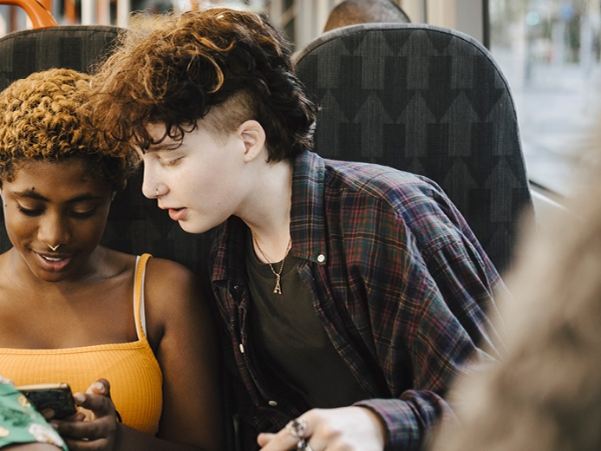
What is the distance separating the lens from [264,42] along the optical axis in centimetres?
115

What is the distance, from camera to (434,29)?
4.63 feet

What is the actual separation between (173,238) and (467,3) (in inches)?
61.8

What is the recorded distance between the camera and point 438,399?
1.00m

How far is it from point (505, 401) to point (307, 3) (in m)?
8.61

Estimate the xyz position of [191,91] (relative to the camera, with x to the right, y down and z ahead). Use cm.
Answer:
(-14, -18, 108)

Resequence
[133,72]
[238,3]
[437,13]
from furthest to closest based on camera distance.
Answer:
[437,13] > [238,3] > [133,72]

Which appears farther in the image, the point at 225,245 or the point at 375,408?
the point at 225,245

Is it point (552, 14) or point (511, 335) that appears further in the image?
point (552, 14)

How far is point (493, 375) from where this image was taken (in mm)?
249

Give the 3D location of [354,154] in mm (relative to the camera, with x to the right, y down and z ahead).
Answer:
(90, -119, 1385)

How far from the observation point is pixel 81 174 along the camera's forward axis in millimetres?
1232

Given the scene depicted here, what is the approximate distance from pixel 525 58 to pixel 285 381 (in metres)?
1.35

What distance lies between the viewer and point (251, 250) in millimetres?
1281

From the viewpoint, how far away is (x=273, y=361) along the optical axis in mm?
1283

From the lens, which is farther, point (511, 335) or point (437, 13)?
point (437, 13)

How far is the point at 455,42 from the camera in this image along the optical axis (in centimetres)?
140

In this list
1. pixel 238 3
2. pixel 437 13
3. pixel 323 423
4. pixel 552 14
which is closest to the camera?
pixel 323 423

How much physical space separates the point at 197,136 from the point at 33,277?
431 mm

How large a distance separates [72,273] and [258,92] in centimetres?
45

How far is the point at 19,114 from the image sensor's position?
1224mm

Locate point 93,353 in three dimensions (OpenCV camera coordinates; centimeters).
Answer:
(-33, 20, 128)

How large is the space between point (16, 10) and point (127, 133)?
5077 mm
